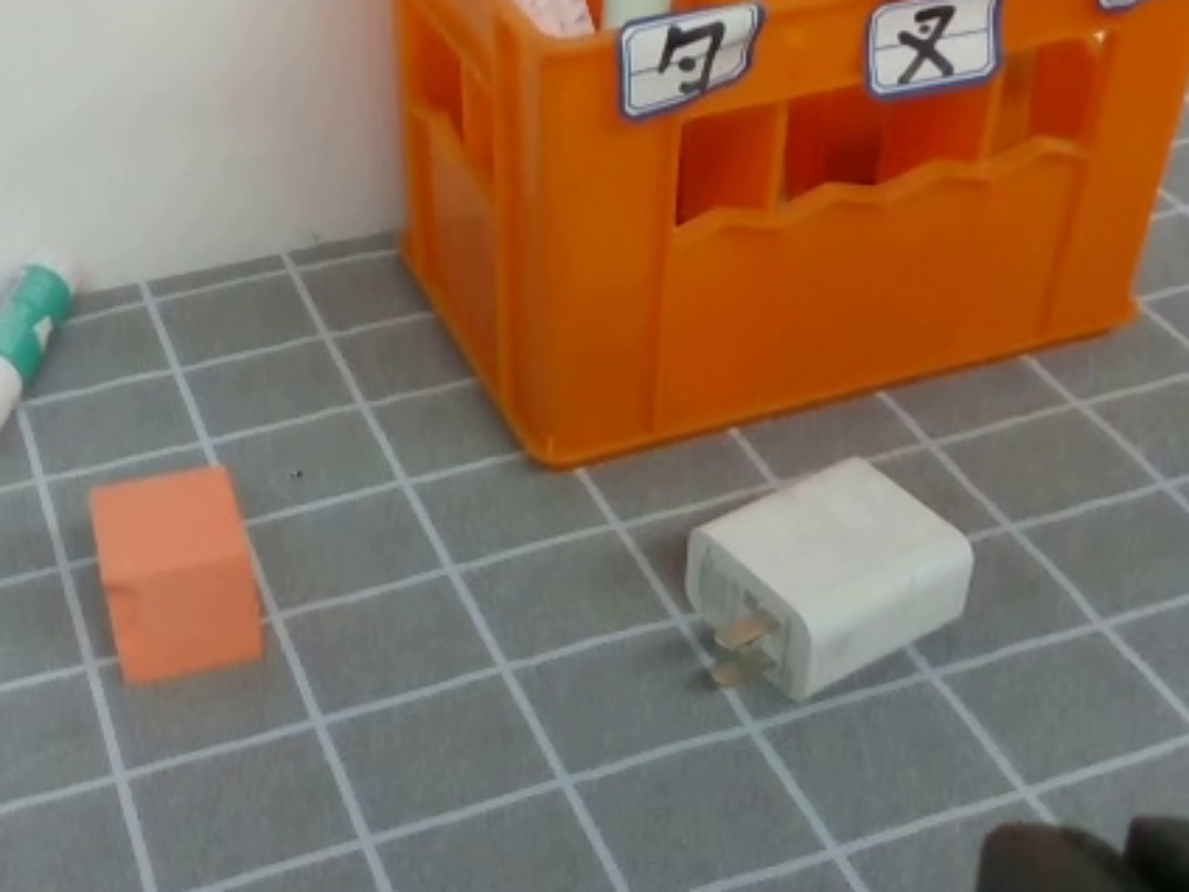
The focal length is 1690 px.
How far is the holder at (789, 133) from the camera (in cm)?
49.0
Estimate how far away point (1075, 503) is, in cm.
47.4
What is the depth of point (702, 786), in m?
0.398
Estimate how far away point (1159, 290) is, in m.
0.557
